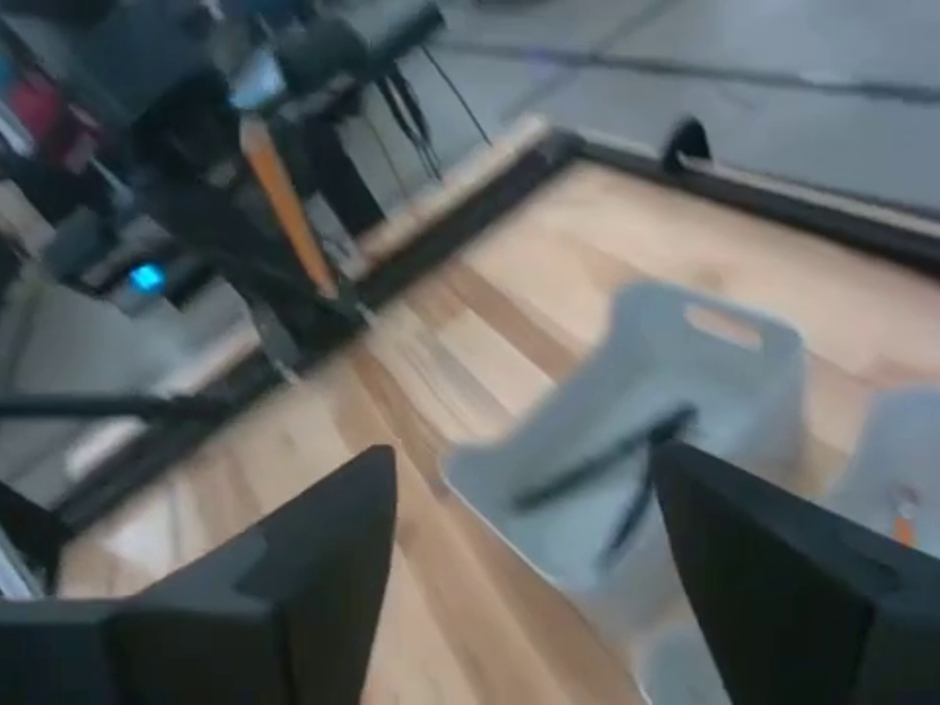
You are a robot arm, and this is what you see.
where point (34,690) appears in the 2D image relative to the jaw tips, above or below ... below
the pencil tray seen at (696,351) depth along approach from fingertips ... 31.6 cm
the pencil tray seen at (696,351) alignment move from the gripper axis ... 14.7 cm to the right, 9.4 cm down
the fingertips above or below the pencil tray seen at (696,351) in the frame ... below
